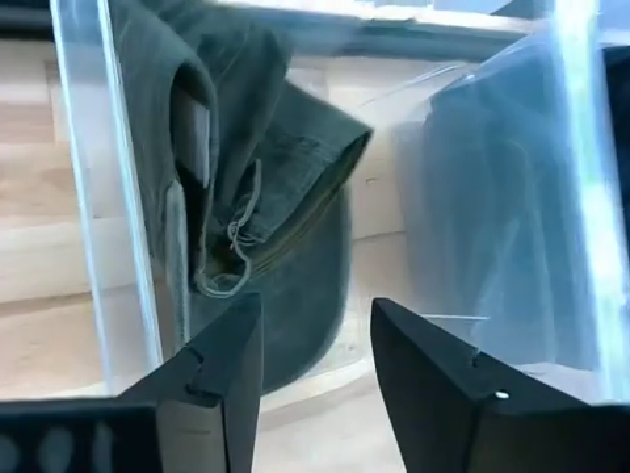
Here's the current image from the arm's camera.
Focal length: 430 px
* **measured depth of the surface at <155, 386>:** 2.4 inches
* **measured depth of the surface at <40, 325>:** 8.1 inches
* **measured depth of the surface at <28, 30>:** 8.0 inches
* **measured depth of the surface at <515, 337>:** 9.2 inches
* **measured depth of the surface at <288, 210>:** 9.4 inches
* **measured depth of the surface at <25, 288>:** 8.0 inches
